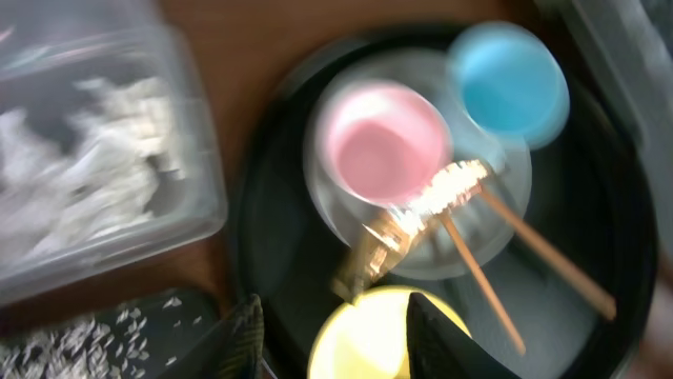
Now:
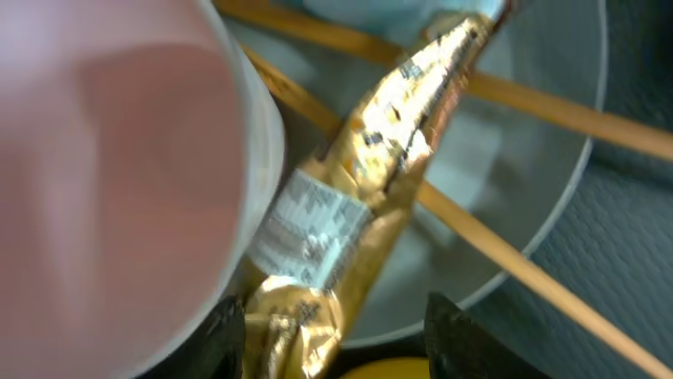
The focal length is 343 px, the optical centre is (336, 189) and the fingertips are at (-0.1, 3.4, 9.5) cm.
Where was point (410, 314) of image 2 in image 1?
[420, 273]
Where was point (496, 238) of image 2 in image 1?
[470, 255]
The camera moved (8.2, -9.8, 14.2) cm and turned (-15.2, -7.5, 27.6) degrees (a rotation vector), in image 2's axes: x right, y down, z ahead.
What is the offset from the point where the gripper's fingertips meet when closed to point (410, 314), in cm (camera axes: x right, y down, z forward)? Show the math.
Same point in image 1: (420, 273)
Lens distortion: small
Without the rotation = (420, 273) rotated by (15.2, 7.5, -27.6) degrees = (476, 125)
Parallax in y = 125 - 314 = -189 px
Pixels from centre = 125 - 189 = -64 px
Depth = (focal length * move down - pixels from centre * move ahead) / parallax = (343 * (-9.8) - (-64) * 14.2) / (-189) = (-3361.4 - (-908.8)) / (-189) = -2452.6 / (-189) = 13.0 cm
Right of the camera = (x - centre x) * depth / focal length = (410 - 336) * 13.0 / 343 = 2.8 cm
Down from the camera = (y - centre y) * depth / focal length = (314 - 189) * 13.0 / 343 = 4.7 cm
From the fingertips = (right, down, depth) - fingertips = (2.8, 4.7, 13.0) - (-0.1, 3.4, 9.5) = (2.9, 1.3, 3.5) cm
Between the fingers? no
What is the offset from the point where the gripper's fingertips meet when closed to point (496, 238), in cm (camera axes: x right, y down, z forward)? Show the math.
Same point in image 1: (470, 255)
Lens distortion: small
Without the rotation = (470, 255) rotated by (15.2, 7.5, -27.6) degrees = (520, 82)
Parallax in y = 82 - 238 = -156 px
Pixels from centre = 82 - 189 = -107 px
Depth = (focal length * move down - pixels from centre * move ahead) / parallax = (343 * (-9.8) - (-107) * 14.2) / (-156) = (-3361.4 - (-1519.4)) / (-156) = -1842 / (-156) = 11.8 cm
Right of the camera = (x - centre x) * depth / focal length = (496 - 336) * 11.8 / 343 = 5.5 cm
Down from the camera = (y - centre y) * depth / focal length = (238 - 189) * 11.8 / 343 = 1.7 cm
From the fingertips = (right, down, depth) - fingertips = (5.5, 1.7, 11.8) - (-0.1, 3.4, 9.5) = (5.6, -1.7, 2.3) cm
Between the fingers? no
